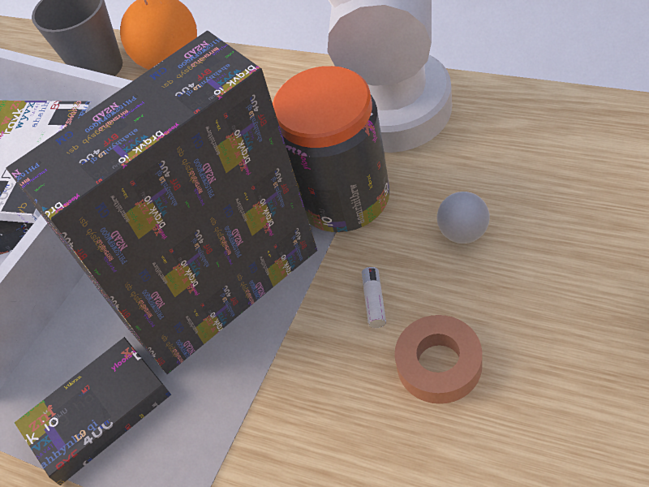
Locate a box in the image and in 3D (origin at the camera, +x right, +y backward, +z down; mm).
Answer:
[91, 411], at (-178, -597, 128)

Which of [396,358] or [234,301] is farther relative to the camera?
[234,301]

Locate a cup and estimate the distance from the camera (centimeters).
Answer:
[82, 38], 79.3 centimeters

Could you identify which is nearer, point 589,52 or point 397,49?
point 397,49

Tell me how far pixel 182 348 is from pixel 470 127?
0.331 m

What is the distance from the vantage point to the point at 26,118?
74.2 centimetres

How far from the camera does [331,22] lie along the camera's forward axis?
628mm

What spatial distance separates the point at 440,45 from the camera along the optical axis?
1.959 meters

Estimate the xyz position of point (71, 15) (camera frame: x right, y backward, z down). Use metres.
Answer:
(-0.273, -0.843, -0.246)

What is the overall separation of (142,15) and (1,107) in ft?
0.545

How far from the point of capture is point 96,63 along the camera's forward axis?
0.827 m

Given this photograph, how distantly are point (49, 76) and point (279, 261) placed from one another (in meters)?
0.321

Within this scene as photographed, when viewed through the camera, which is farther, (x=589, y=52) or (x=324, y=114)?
(x=589, y=52)

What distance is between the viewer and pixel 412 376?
57.2 cm

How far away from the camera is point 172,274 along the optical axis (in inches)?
22.07

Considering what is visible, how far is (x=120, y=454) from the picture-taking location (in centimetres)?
59.4

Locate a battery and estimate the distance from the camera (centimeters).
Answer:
[373,297], 62.1 centimeters

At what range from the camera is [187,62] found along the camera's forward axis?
1.702 feet

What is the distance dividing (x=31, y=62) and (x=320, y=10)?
57.10 inches

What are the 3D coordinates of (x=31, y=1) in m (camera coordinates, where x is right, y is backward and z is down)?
(-0.892, -2.373, -0.736)
